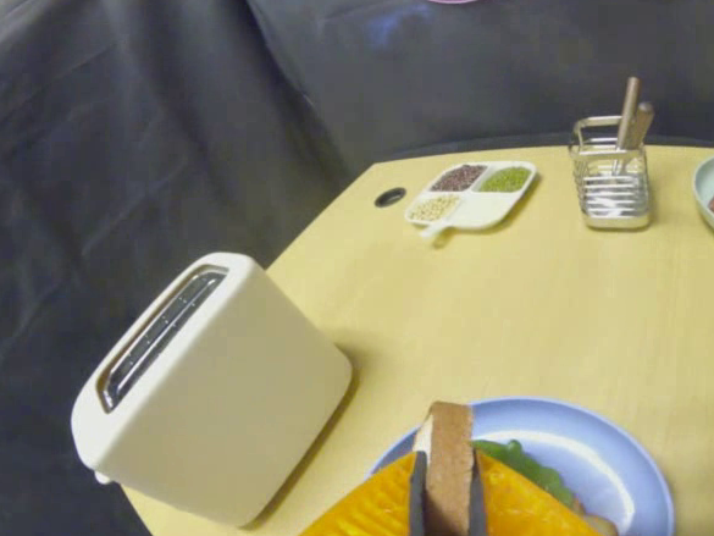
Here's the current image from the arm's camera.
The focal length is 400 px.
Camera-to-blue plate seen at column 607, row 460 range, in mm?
Depth: 182 mm.
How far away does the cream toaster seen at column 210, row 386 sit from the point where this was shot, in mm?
Around 239 mm.
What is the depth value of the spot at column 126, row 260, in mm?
The camera is 679 mm from the spot at column 126, row 260.
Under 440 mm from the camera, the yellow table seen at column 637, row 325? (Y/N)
Y.
